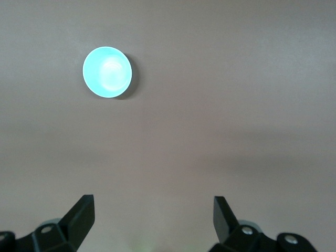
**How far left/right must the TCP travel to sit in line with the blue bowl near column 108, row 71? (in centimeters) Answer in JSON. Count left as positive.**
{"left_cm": 14.3}

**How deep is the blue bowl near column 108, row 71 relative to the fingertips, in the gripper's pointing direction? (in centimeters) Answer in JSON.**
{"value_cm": 37.8}

